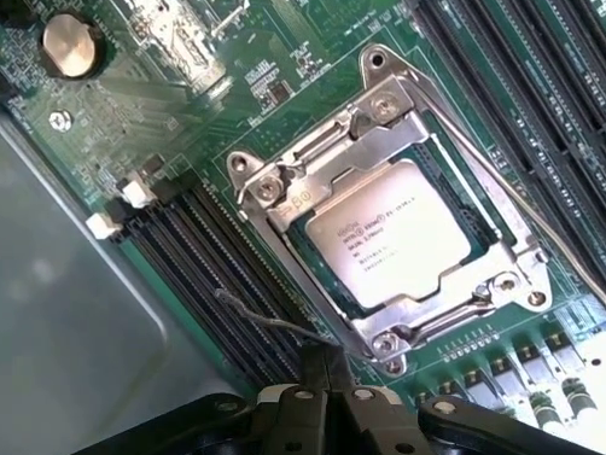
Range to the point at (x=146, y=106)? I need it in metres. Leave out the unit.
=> 0.162
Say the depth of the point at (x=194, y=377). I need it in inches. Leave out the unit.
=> 7.3
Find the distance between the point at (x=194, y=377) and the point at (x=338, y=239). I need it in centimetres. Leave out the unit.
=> 8.2
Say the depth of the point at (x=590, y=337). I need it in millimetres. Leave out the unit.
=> 162
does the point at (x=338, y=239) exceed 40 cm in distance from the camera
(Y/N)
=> N
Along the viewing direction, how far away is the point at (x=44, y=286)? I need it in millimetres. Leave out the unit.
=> 150
